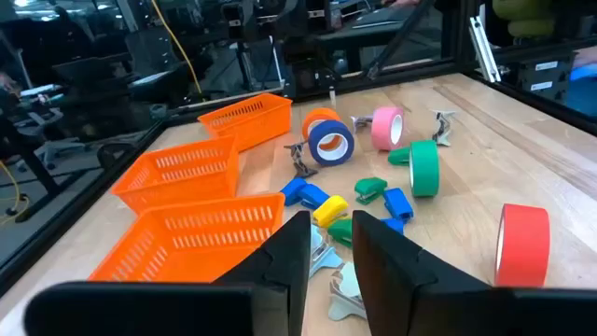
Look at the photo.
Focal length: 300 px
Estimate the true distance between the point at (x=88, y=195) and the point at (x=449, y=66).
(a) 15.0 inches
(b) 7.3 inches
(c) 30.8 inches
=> c
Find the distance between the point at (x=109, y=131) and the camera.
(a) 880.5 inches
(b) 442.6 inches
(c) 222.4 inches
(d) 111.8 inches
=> d
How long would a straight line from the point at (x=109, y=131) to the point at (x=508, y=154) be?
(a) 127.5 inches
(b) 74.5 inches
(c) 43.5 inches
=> a
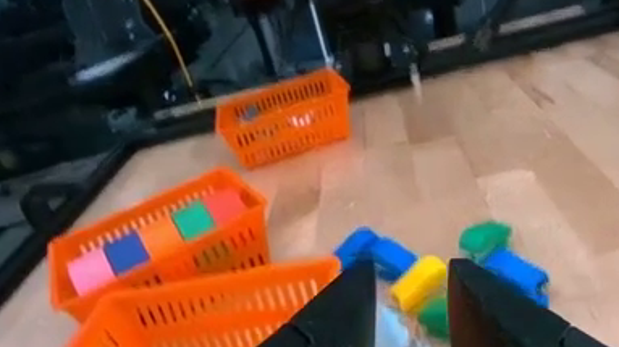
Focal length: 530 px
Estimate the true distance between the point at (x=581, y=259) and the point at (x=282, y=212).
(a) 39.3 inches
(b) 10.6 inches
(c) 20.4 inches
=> b
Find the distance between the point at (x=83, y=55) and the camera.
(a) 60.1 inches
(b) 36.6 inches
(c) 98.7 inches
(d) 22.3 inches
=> c
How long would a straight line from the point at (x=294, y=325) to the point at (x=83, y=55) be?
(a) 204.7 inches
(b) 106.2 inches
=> b
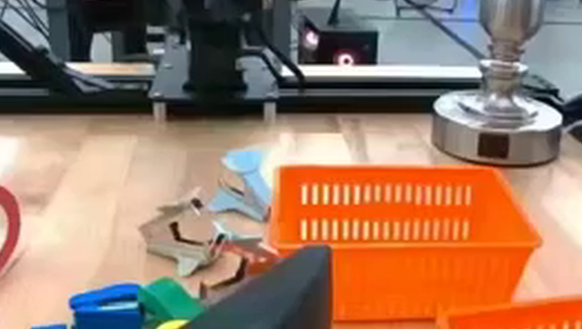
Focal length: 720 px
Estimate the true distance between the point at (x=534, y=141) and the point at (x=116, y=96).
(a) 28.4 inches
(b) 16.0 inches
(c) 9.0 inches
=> b
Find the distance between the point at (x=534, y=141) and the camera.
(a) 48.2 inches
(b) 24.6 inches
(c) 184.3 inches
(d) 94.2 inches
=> b
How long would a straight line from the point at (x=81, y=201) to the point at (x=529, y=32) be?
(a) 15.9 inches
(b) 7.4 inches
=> a
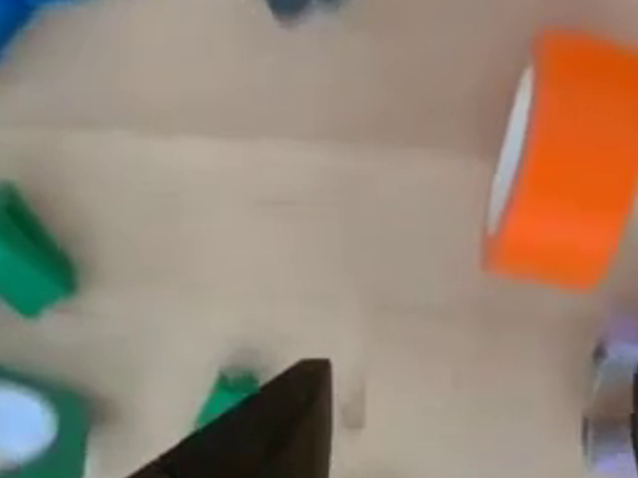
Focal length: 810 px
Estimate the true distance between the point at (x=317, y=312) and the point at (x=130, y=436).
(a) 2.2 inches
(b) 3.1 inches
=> b
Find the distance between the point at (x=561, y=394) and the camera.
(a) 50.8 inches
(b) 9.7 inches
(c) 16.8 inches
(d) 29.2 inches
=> b
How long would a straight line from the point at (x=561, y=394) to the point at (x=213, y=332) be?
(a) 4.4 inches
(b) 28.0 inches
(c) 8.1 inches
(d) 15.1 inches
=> a
